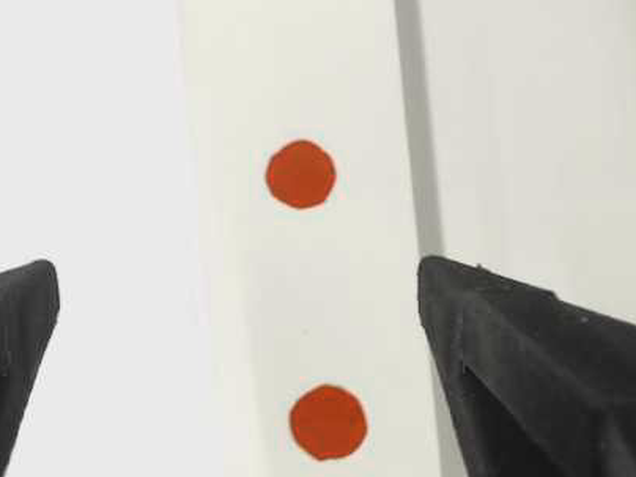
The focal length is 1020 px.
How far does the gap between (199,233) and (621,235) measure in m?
0.11

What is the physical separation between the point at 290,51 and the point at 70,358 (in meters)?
0.10

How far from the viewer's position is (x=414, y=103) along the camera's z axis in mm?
269

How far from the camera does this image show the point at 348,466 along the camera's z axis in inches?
10.24

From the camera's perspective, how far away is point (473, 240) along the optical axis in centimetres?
26.8

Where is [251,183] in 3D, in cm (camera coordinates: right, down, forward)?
(-1.7, -1.4, 25.8)

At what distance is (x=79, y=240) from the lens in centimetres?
25.1

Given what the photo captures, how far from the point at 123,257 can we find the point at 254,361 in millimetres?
42

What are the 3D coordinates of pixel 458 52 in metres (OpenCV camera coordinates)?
(0.037, -0.049, 0.271)

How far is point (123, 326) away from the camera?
9.91 inches

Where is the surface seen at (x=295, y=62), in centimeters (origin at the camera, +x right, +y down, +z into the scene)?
(-0.6, -4.5, 26.0)

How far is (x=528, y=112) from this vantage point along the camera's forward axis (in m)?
0.27

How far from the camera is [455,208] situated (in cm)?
26.8

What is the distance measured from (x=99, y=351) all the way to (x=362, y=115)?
0.09 meters

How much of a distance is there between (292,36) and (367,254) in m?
0.06

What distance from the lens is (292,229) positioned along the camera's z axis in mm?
258

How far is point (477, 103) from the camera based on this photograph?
0.27 meters
